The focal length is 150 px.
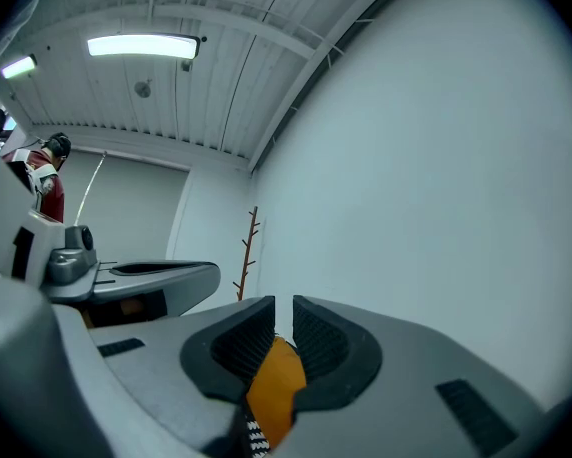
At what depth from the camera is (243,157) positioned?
2.369 m

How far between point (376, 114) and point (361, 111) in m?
0.118

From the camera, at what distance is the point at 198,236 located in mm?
1903

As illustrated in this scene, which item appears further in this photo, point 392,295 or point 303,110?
point 303,110

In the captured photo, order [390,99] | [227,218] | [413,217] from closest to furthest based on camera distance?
[413,217]
[390,99]
[227,218]

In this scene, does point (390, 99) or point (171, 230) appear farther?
point (171, 230)

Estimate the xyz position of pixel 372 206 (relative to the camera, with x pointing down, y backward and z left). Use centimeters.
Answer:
(-8.3, -52.9, -33.0)

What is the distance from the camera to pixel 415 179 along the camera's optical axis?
387 mm

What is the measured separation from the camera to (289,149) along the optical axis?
1.349 metres

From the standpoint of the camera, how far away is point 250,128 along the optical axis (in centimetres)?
177.6

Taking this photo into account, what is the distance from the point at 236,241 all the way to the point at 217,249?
11.29 inches

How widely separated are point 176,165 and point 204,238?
1.281m

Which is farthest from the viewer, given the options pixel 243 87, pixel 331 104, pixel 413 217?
pixel 243 87

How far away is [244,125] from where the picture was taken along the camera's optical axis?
172.8 centimetres

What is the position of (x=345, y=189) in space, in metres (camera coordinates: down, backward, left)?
(-0.183, -0.669, -0.280)

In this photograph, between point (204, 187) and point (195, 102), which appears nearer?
point (195, 102)

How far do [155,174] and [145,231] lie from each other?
0.945 m

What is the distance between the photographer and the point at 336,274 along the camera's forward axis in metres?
0.635

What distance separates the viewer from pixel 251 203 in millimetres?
2240

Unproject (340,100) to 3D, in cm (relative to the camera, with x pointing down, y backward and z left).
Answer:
(-82.4, -75.8, -35.8)

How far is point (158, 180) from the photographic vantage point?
6.276 ft

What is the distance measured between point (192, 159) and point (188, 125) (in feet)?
1.754

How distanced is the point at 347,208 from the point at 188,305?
26.17 inches
